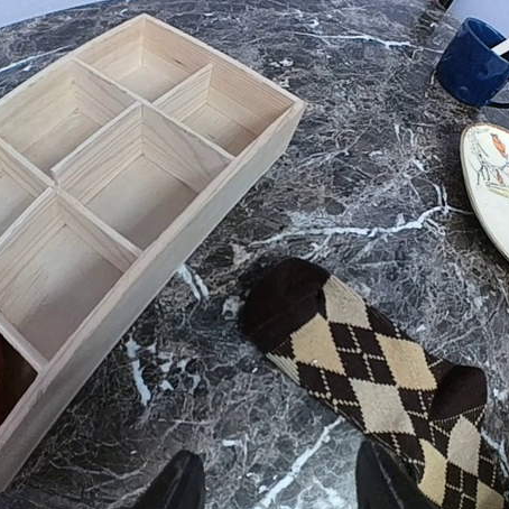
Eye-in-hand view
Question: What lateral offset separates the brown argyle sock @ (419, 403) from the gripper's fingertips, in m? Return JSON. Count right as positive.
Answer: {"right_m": 0.10}

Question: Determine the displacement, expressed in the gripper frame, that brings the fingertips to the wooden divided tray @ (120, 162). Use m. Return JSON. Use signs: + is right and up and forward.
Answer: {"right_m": -0.10, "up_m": 0.05, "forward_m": 0.18}

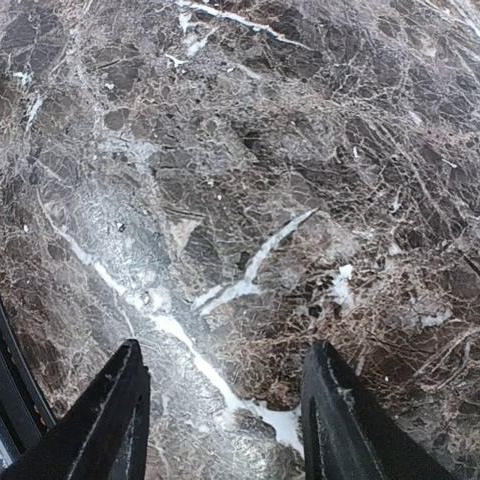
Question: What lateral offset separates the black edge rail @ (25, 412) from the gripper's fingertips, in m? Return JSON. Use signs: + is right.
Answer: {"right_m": -0.12}

